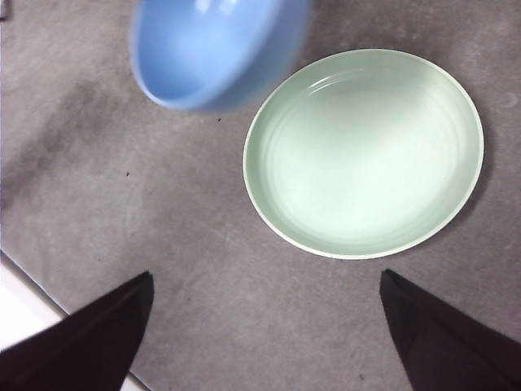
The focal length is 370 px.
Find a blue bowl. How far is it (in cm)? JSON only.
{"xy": [205, 54], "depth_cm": 31.3}
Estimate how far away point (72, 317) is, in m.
0.091
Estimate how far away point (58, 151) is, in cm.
46.2
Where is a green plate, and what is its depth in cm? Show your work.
Location: (364, 147)
Opposite edges: (244, 154), (482, 154)
Span in the image = 482 - 244 = 238 px
Real span: about 19.8 cm
Distance from the camera = focal length * real span / span in the image = 370 * 19.8 / 238 = 30.8 cm
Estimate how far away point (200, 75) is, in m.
0.304
